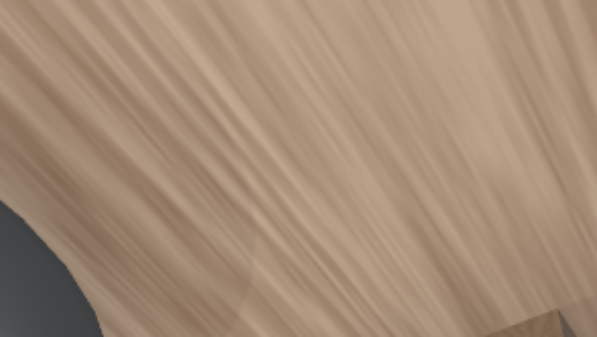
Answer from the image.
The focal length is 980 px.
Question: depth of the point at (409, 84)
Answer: About 8.6 in from the camera.

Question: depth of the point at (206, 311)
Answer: About 10.7 in from the camera.

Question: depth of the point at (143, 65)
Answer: About 8.6 in from the camera.

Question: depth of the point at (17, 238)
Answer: About 8.9 in from the camera.

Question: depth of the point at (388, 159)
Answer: About 9.2 in from the camera.

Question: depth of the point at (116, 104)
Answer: About 8.9 in from the camera.

